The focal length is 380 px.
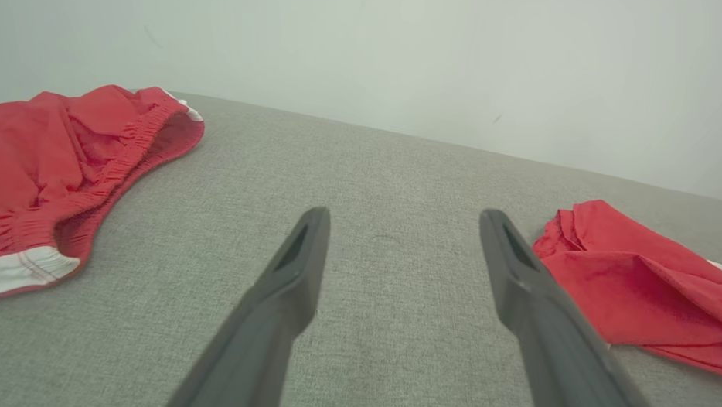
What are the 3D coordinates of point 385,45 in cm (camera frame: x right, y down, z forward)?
(4.1, -25.6, 60.6)

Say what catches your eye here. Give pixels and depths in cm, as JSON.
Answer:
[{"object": "shirt", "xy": [707, 308], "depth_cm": 22.7}]

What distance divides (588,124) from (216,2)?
0.662m

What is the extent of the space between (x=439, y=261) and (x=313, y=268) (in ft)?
0.642

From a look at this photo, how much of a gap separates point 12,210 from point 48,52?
0.577m

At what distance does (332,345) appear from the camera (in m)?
0.210

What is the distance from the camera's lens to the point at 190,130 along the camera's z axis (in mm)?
344

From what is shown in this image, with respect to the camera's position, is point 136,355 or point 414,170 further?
point 414,170

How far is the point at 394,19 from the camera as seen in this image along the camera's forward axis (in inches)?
23.10

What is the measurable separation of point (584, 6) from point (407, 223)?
0.524 metres

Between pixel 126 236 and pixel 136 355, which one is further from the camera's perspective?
pixel 126 236

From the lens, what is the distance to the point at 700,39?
0.571m

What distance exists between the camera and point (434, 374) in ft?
0.671

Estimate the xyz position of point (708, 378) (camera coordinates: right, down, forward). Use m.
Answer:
(0.234, 0.119, 0.224)

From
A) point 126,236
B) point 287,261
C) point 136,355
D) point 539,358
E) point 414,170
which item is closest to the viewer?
point 539,358

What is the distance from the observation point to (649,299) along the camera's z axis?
0.243 metres

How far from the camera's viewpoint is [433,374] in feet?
0.671

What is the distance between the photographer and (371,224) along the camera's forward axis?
0.295 m
